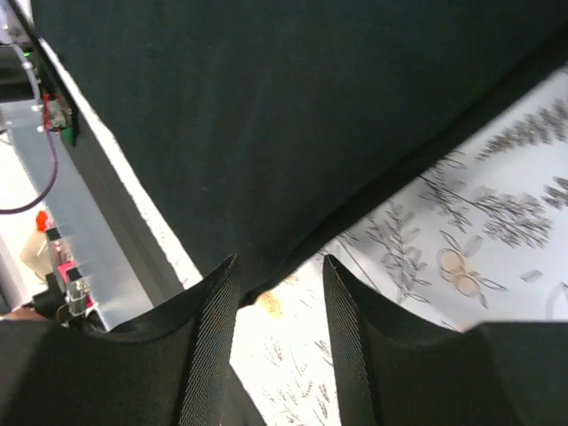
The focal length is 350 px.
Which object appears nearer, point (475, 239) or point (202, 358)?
point (202, 358)

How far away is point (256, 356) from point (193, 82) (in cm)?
20.5

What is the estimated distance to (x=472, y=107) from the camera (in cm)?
10.4

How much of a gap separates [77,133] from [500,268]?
0.455 metres

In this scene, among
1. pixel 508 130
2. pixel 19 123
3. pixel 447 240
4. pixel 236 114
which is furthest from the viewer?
pixel 19 123

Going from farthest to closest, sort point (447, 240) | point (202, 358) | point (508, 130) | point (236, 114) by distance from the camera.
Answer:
1. point (236, 114)
2. point (447, 240)
3. point (508, 130)
4. point (202, 358)

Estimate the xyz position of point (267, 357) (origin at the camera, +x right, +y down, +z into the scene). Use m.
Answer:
(-0.013, 0.105, 0.260)

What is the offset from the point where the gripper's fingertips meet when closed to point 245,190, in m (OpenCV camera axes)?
(-0.017, -0.031, 0.012)

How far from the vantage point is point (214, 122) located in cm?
16.2

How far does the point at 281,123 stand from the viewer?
13.5 cm

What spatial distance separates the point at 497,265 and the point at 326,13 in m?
0.100

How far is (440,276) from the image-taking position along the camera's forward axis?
5.27 inches

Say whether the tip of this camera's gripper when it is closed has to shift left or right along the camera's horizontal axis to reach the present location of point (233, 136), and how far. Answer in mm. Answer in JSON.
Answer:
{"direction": "left", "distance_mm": 21}

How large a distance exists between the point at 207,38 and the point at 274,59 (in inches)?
1.56

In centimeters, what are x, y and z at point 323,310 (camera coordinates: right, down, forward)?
(2.2, 5.1, 19.2)

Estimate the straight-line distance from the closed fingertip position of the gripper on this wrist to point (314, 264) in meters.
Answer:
0.040

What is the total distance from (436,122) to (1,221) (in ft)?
8.312

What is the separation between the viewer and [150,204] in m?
0.320

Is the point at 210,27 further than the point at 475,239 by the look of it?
Yes

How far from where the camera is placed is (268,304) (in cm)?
23.2

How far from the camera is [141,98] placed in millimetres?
200

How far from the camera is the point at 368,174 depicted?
11.9 centimetres

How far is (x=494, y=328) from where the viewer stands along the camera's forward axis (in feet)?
0.110

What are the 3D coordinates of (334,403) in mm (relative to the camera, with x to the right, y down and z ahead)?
(31, 117, 216)

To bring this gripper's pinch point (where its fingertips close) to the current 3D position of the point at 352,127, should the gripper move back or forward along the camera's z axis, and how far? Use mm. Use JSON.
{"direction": "back", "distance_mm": 33}

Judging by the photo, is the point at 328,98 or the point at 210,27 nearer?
the point at 328,98

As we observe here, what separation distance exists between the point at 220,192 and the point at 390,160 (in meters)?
0.091
